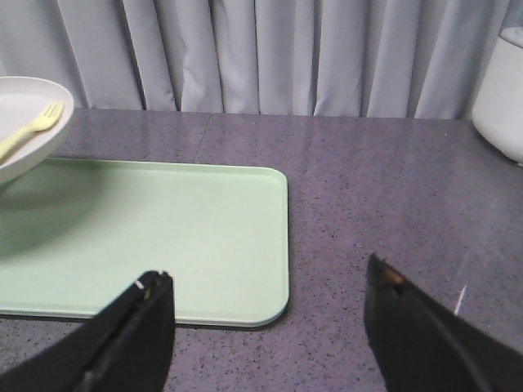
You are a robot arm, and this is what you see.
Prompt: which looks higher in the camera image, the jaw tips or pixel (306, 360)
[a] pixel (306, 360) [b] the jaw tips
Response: [b] the jaw tips

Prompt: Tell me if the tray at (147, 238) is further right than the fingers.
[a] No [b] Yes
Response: [a] No

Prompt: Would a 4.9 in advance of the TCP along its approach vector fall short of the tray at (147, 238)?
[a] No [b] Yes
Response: [b] Yes

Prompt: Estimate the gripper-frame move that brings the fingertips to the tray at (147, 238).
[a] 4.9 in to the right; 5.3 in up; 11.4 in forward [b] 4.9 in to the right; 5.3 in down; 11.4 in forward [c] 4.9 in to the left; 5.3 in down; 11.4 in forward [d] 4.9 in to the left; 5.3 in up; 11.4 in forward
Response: [c] 4.9 in to the left; 5.3 in down; 11.4 in forward

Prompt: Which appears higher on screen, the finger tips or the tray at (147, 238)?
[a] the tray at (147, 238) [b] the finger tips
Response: [a] the tray at (147, 238)

